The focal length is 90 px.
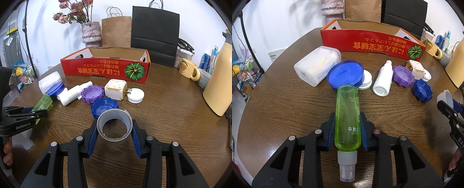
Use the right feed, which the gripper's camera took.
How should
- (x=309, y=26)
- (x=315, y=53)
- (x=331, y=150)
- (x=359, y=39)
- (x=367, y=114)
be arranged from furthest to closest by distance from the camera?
(x=309, y=26) → (x=359, y=39) → (x=315, y=53) → (x=367, y=114) → (x=331, y=150)

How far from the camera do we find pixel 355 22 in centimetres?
32.0

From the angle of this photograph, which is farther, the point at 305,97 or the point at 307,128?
the point at 305,97

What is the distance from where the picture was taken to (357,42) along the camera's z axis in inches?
8.28

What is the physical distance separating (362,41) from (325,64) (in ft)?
0.403

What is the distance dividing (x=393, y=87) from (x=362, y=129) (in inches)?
4.61

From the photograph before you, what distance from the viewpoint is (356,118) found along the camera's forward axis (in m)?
0.096

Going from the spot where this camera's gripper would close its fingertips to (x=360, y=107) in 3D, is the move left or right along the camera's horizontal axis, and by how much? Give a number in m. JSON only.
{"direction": "right", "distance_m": 0.021}

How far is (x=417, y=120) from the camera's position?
0.118 m

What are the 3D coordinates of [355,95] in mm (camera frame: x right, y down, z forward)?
(10, 5, 117)

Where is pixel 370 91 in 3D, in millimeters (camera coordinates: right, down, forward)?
(41, 0, 155)

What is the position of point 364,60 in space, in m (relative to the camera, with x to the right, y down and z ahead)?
(0.042, -0.078, 0.212)

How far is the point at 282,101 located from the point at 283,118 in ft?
0.124

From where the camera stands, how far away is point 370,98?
0.147 m

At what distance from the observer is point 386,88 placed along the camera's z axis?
12.9cm

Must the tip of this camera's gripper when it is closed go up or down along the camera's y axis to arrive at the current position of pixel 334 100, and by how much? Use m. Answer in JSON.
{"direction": "up", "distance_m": 0.020}

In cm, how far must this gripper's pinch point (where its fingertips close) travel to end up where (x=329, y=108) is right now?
3.0

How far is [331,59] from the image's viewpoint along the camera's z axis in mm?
162

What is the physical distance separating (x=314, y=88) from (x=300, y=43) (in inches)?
11.18

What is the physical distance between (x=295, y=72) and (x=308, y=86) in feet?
0.223

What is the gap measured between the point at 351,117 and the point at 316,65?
0.355 ft

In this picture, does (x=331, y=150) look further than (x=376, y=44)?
No

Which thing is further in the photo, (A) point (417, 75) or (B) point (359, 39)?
(B) point (359, 39)

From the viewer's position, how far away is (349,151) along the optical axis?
0.078 m

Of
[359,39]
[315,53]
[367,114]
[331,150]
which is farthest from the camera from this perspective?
[359,39]

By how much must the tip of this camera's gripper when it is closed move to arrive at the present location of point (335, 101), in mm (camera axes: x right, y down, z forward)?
(-19, -18, 13)

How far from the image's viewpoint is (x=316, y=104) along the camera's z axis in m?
0.141
